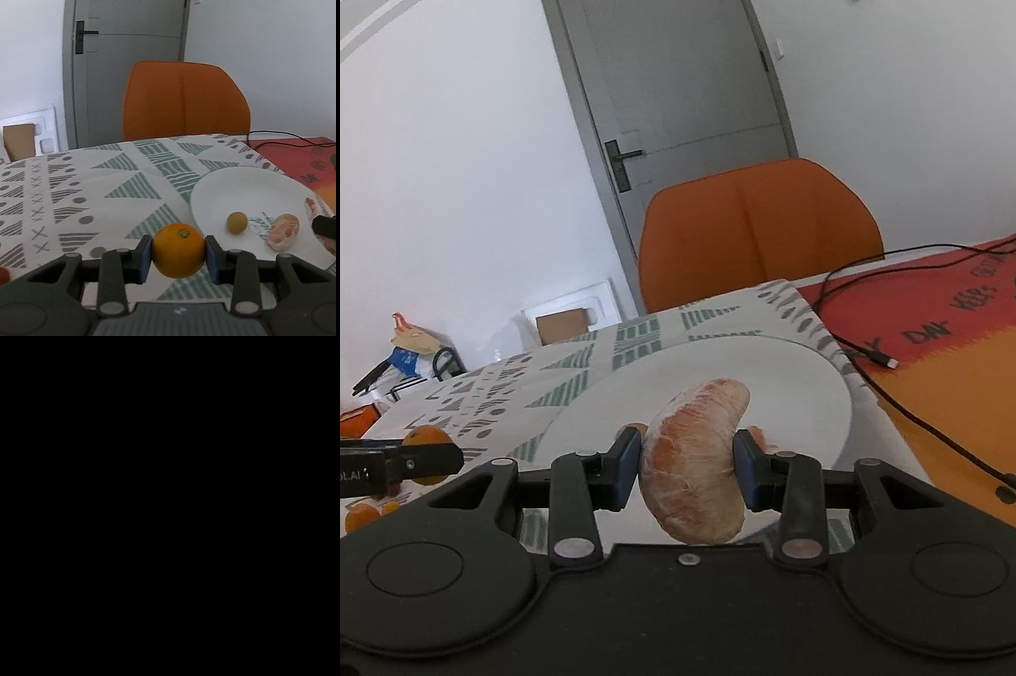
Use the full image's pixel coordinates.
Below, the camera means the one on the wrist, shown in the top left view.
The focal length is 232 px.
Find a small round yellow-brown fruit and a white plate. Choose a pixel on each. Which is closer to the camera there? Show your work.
Small round yellow-brown fruit: pixel (237, 223), depth ≈ 26.5 cm
White plate: pixel (244, 190), depth ≈ 33.1 cm
Comparison: 26.5 < 33.1
Closer to the camera: small round yellow-brown fruit
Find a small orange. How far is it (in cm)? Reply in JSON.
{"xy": [178, 250], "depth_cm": 12.7}
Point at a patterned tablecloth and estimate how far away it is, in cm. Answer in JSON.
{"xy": [58, 196], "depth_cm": 29.7}
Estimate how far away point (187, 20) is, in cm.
138.6
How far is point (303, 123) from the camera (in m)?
0.849
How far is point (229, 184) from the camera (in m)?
0.327
